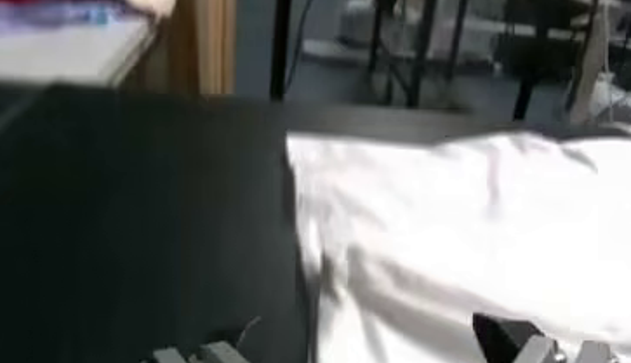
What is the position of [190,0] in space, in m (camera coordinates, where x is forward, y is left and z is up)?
(0.929, 0.198, 0.288)

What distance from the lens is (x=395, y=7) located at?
12.968 feet

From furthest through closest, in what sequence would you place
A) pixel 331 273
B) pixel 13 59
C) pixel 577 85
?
pixel 577 85
pixel 13 59
pixel 331 273

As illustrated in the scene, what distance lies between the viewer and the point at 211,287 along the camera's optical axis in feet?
1.010

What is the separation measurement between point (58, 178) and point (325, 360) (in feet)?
0.766

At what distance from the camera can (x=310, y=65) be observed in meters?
3.403

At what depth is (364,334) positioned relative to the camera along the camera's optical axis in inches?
11.12

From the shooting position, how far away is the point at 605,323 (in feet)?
0.973

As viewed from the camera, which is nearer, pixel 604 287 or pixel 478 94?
pixel 604 287

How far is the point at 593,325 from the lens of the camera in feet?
0.964

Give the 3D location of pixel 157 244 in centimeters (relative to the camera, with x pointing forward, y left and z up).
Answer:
(33.7, 9.1, -3.6)

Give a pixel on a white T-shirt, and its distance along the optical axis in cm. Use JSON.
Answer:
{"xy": [574, 238], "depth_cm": 38.1}

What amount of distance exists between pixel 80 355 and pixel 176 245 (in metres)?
0.091

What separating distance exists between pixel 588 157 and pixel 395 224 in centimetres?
22.8

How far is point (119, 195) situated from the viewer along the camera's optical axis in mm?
381

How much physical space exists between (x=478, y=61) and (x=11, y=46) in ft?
11.507

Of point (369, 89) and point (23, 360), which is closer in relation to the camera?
point (23, 360)

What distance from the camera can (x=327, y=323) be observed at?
0.287 m
